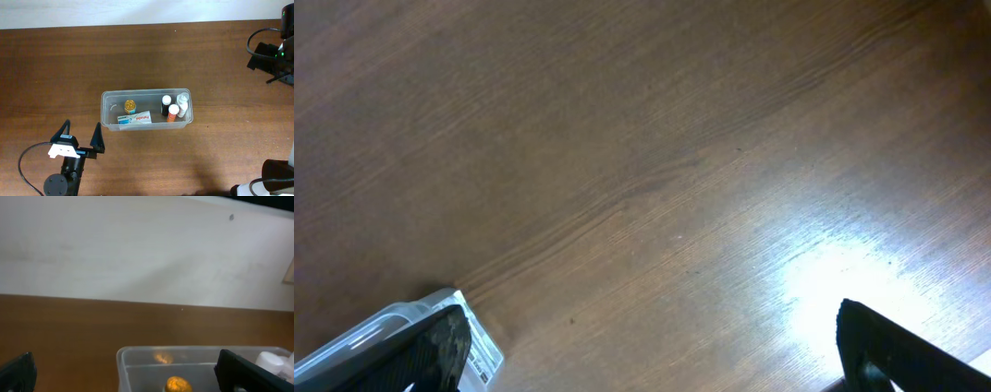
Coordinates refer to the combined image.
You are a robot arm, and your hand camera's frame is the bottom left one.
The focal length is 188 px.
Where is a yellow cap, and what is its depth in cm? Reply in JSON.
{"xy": [178, 388], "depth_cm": 27.4}
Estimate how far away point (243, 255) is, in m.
0.696
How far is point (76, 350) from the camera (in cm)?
39.7
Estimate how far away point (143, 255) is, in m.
0.619
